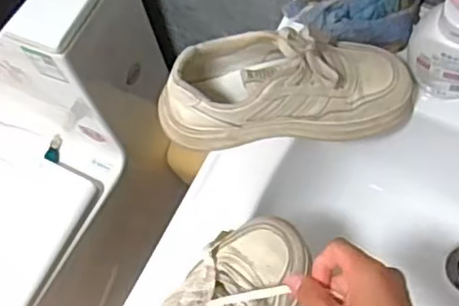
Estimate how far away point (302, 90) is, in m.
0.557
